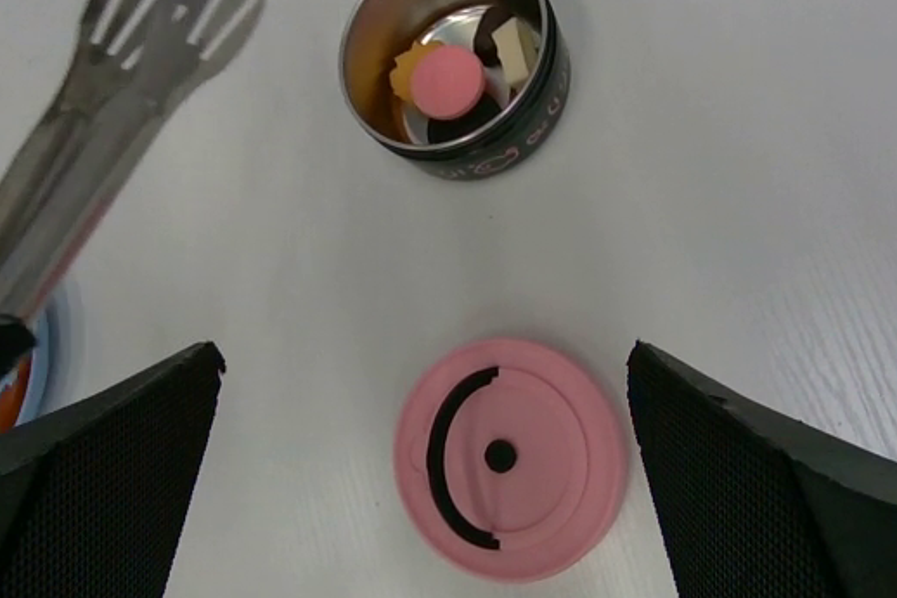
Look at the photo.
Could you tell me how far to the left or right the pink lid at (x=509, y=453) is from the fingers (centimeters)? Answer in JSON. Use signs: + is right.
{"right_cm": 4.2}
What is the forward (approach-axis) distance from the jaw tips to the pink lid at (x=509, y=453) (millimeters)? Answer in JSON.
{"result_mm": 66}
